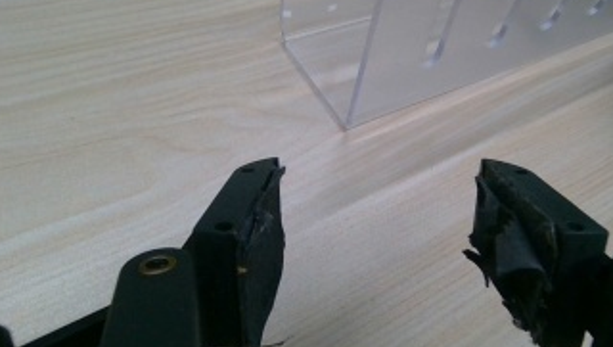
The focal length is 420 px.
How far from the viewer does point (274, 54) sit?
213 millimetres

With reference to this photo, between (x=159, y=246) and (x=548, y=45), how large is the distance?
0.718ft

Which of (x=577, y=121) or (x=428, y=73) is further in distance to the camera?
(x=577, y=121)

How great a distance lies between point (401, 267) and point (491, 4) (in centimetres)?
11.0

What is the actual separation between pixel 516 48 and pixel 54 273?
0.720 feet

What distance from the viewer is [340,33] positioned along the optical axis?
223 millimetres

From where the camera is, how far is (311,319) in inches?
5.60

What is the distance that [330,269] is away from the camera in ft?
0.500

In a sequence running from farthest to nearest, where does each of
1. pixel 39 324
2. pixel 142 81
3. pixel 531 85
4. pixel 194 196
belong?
pixel 531 85 > pixel 142 81 > pixel 194 196 > pixel 39 324

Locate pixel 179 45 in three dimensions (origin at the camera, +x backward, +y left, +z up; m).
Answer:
(-0.211, 0.062, 0.063)

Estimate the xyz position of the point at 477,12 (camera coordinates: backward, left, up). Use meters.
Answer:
(-0.159, -0.068, 0.064)

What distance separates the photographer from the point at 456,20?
157 millimetres

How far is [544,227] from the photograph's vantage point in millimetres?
72

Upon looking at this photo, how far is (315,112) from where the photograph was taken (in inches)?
7.66

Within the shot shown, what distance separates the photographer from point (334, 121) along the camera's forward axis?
0.192m

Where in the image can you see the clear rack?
[437,27]

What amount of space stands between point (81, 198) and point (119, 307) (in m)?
0.113

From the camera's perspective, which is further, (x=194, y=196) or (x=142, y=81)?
(x=142, y=81)
